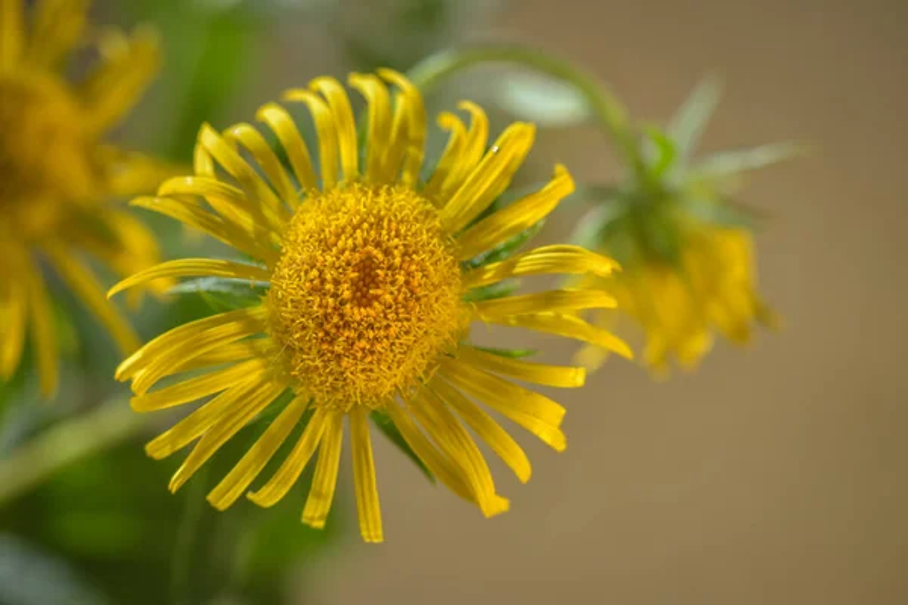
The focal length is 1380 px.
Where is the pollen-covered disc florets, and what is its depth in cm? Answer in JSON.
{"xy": [365, 295], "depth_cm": 9.9}
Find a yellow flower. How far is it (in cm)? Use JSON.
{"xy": [360, 297], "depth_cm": 9.9}
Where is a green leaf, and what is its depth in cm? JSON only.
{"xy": [746, 159], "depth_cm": 12.6}
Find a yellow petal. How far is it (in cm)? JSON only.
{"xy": [192, 273], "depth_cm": 9.9}
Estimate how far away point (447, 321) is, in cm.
10.0
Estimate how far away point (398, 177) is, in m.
0.104
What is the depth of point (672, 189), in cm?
12.9
